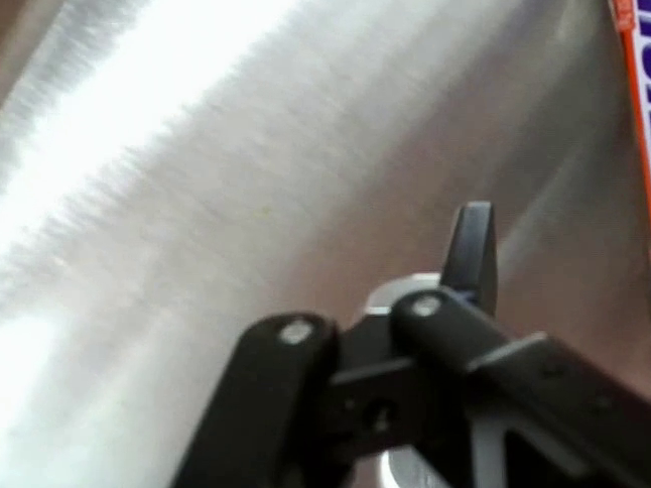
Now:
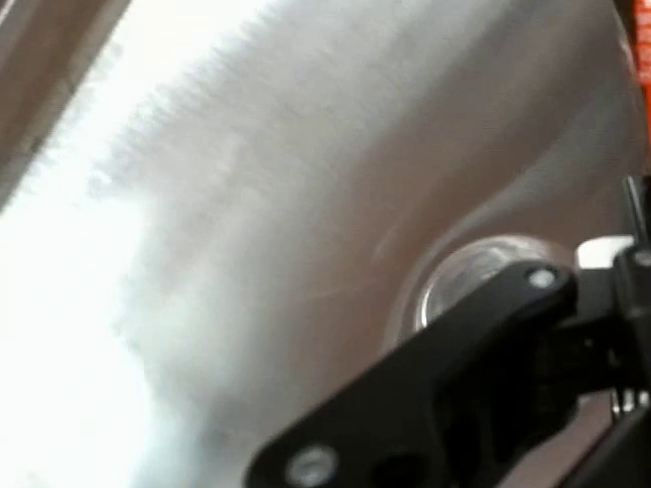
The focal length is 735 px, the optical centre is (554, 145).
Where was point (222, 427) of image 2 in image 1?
out of view
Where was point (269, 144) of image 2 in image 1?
[189, 256]
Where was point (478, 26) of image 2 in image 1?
[443, 104]
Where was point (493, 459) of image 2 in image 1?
on the gripper
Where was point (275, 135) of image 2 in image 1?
[197, 245]
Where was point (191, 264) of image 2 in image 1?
[95, 408]
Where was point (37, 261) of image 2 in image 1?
out of view
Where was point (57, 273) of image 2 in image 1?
out of view
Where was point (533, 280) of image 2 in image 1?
on the gripper
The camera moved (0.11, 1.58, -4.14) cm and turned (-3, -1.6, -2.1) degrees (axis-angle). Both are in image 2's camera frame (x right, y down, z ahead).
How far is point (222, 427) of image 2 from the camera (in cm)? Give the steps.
Same point in image 1: out of view, so can't triangulate
Depth ≈ 25.3 cm
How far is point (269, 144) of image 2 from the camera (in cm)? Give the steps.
Same point in image 1: (189, 256)
Lens distortion: small
Corrected for the turn = (189, 256) rotated by (3, 1.6, 2.1) degrees = (213, 203)
Disparity in y = 203 - 144 = 59 px
Pixels from centre = 203 - 145 = 58 px
Depth = (focal length · move down - pixels from centre · move ahead) / disparity = (735 · 1.58 - 58 · (-4.14)) / 59 = (1161.3 - (-240.12)) / 59 = 1401.42 / 59 = 23.8 cm
